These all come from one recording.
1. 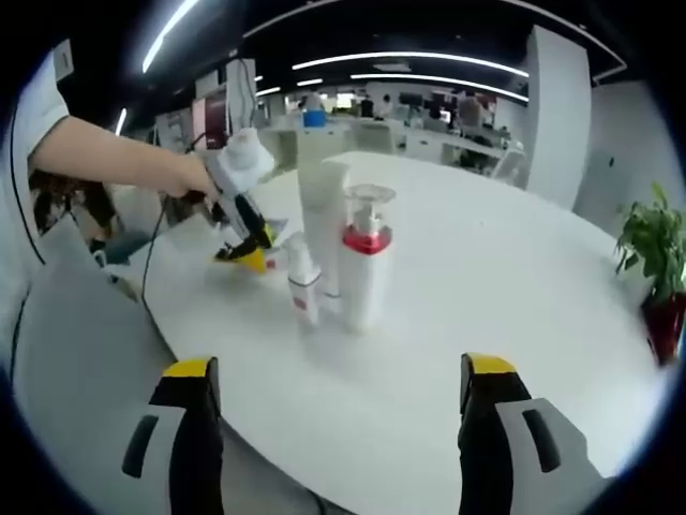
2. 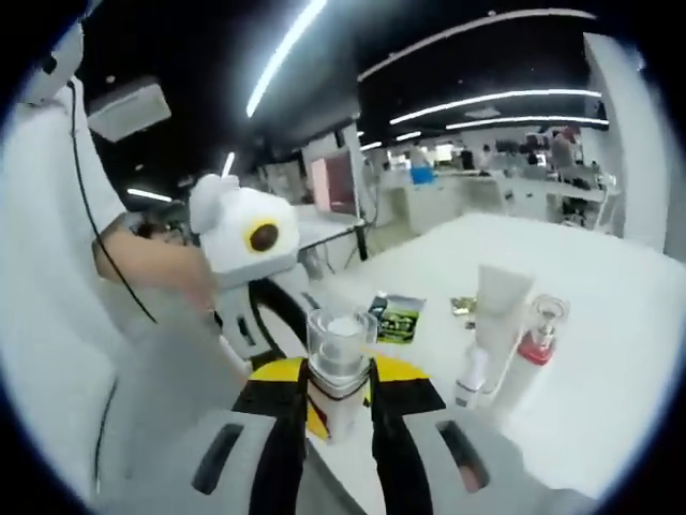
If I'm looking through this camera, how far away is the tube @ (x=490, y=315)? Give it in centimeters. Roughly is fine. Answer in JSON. {"result_cm": 18}
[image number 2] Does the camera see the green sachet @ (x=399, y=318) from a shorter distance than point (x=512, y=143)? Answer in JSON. {"result": true}
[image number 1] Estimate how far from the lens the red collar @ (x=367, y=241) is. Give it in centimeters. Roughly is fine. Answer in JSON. {"result_cm": 19}
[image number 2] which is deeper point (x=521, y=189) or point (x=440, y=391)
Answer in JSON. {"result": "point (x=521, y=189)"}
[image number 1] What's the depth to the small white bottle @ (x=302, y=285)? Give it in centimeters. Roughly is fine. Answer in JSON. {"result_cm": 22}
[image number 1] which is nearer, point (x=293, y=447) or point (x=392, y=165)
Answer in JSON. {"result": "point (x=293, y=447)"}
